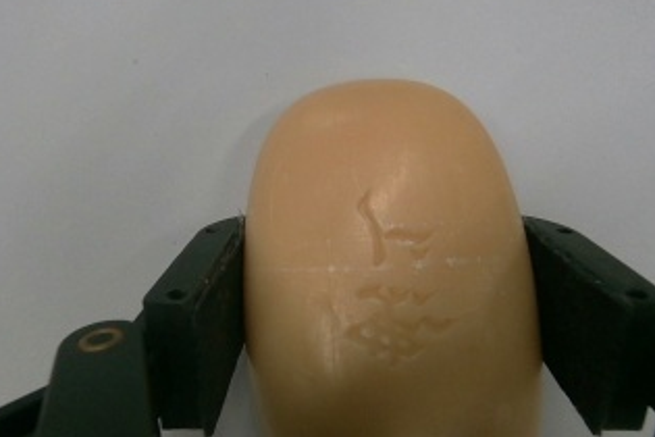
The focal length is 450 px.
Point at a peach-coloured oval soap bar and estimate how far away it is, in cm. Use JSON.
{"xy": [394, 338], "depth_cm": 7.1}
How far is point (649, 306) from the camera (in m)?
0.064
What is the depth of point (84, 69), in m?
0.122
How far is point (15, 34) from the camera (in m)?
0.125
